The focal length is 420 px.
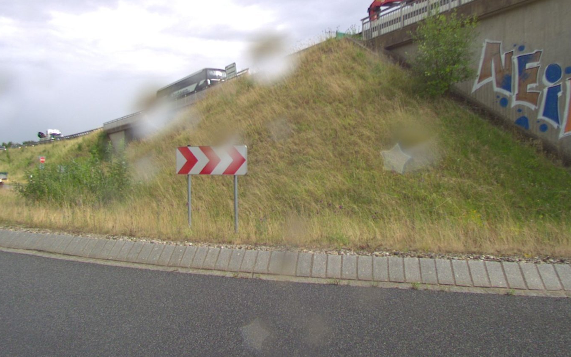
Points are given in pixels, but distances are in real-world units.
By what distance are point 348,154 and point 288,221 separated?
121 inches

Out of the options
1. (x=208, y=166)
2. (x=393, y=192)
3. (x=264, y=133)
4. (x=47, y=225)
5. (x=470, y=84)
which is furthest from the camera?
(x=470, y=84)

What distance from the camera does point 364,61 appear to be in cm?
1493

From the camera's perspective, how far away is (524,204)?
8.88m

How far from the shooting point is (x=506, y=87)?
44.0ft

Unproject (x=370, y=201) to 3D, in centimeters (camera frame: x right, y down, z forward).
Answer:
(178, 48, 916)

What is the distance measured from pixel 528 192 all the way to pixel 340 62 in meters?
7.74

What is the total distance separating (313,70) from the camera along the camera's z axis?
52.3 ft

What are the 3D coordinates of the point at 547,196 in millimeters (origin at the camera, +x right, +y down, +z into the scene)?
(5423, 351, 9227)

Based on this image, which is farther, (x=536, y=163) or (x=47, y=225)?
(x=536, y=163)

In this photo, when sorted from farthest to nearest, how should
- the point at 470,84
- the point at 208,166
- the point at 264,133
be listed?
the point at 470,84 > the point at 264,133 > the point at 208,166

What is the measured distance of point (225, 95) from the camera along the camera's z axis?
21.4m

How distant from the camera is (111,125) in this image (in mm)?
55261

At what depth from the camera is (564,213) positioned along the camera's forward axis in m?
8.68

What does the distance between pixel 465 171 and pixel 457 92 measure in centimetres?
539

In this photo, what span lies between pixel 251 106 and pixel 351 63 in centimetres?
393

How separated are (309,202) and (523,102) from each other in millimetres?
8027

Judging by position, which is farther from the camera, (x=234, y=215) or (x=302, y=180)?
(x=302, y=180)

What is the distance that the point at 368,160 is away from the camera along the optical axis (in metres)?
10.7

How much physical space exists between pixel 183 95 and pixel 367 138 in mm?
34068

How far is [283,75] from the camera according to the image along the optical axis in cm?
1716

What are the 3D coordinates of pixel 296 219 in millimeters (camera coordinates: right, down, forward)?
(220, 816, 8840)

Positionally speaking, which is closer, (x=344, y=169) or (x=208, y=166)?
(x=208, y=166)
